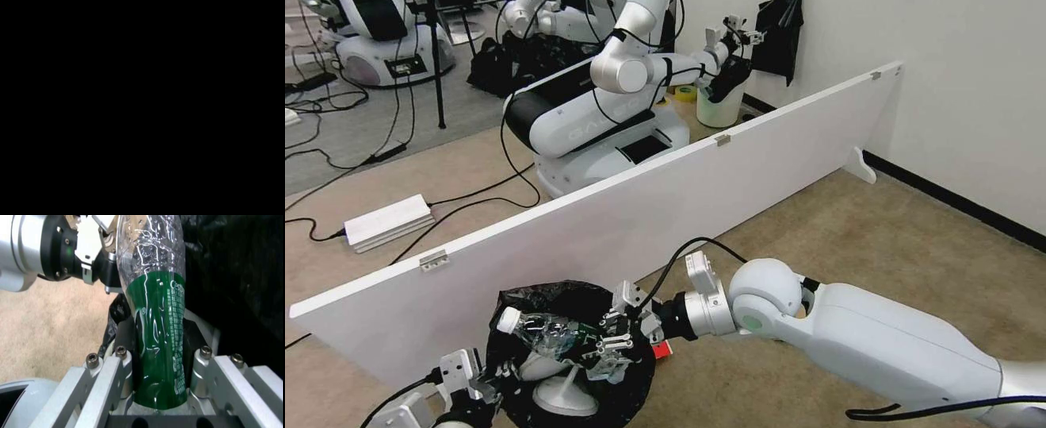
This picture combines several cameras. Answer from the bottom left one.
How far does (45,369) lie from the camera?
0.689m

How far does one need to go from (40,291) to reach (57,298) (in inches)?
9.88

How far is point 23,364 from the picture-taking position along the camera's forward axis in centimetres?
73.4

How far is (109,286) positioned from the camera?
0.190 metres

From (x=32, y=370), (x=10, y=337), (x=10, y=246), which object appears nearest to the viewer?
(x=10, y=246)

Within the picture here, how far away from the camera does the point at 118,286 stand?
19.3 centimetres

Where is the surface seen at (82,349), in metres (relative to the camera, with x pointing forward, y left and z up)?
(0.713, 0.292, -0.102)

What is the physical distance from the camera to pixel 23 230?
16.9 centimetres

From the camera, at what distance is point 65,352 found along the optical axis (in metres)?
0.725

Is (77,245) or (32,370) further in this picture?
(32,370)

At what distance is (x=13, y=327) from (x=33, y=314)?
0.426 feet

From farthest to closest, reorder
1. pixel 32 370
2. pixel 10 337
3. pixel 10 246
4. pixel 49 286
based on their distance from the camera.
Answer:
pixel 49 286 > pixel 10 337 > pixel 32 370 > pixel 10 246

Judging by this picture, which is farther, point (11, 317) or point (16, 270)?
point (11, 317)

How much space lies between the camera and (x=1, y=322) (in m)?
1.011

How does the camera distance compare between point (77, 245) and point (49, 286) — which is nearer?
point (77, 245)

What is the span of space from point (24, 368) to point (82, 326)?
0.314 meters

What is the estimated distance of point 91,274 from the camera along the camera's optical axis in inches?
7.58

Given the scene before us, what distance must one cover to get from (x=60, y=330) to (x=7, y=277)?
2.296 ft

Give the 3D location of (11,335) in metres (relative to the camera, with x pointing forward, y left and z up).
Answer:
(0.901, 0.823, -0.061)

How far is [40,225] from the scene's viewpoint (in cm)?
17.2

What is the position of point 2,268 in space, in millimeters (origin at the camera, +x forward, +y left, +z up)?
(184, 179, 52)

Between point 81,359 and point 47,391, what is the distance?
13.07 inches

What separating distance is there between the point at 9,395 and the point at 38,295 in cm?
91.3
